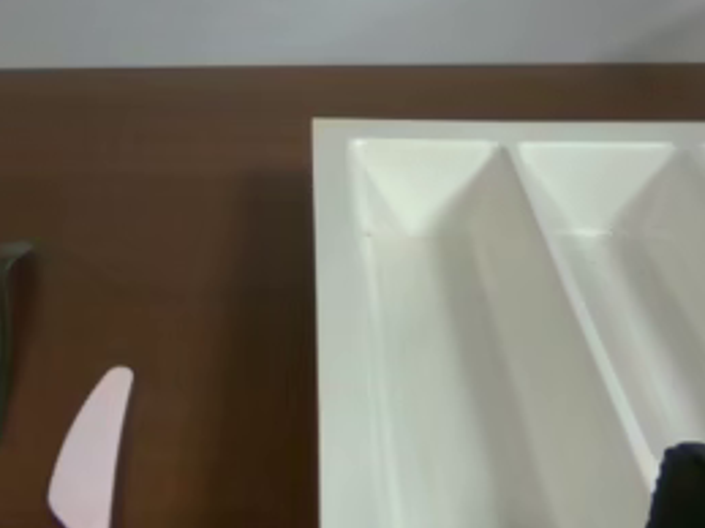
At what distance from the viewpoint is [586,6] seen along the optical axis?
1.991 feet

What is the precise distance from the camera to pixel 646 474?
0.264 metres

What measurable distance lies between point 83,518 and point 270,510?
62 mm

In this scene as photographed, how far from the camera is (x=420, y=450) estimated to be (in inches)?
13.23

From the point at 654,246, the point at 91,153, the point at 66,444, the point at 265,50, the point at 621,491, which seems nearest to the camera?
the point at 621,491

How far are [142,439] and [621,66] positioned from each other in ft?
1.462

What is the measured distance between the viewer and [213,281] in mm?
403

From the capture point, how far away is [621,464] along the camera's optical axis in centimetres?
27.9

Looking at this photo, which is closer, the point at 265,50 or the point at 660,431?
the point at 660,431

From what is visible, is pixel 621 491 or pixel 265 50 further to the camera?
pixel 265 50

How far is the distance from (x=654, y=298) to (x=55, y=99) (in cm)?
37.0

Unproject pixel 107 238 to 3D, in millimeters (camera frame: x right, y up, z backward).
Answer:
(-122, 13, -427)

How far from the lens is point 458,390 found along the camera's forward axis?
1.190 feet

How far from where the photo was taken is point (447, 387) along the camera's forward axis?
36.4 cm

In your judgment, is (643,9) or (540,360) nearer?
(540,360)

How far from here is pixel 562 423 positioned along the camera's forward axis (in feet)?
1.081

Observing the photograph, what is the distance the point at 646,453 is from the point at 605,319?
139 mm

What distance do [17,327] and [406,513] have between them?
179 mm

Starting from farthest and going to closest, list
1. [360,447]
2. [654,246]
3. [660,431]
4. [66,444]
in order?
[654,246]
[660,431]
[66,444]
[360,447]

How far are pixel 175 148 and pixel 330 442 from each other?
0.290 meters

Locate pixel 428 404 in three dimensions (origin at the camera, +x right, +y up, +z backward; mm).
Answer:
(28, -54, -356)

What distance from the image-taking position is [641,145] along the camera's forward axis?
42.5 centimetres

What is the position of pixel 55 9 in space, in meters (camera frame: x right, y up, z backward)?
(-0.200, 0.171, -0.565)
